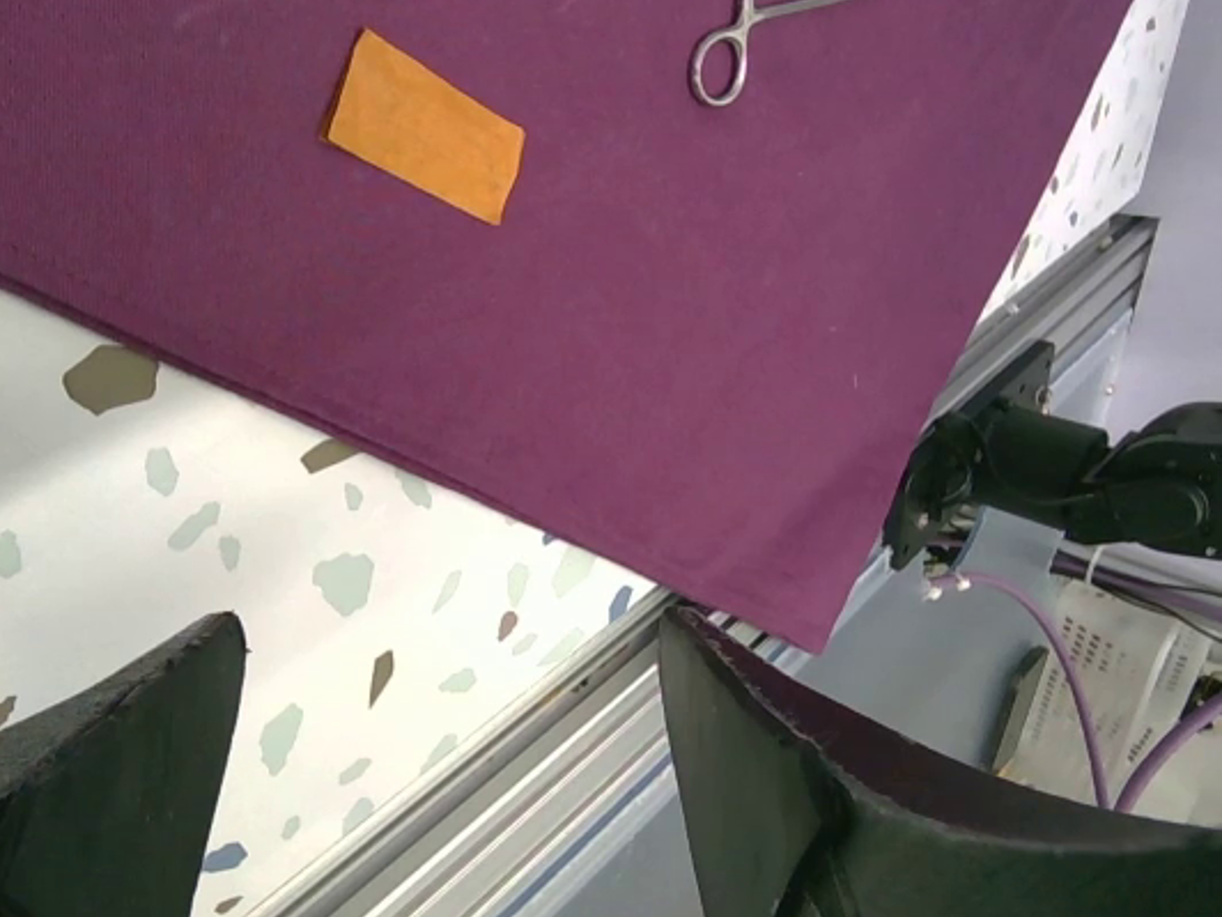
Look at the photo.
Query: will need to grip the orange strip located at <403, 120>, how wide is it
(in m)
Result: about 0.025 m
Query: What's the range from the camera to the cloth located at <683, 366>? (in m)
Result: about 0.312 m
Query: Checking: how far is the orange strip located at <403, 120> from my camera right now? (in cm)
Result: about 20.3 cm
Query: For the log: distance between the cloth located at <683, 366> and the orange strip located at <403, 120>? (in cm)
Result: about 14.5 cm
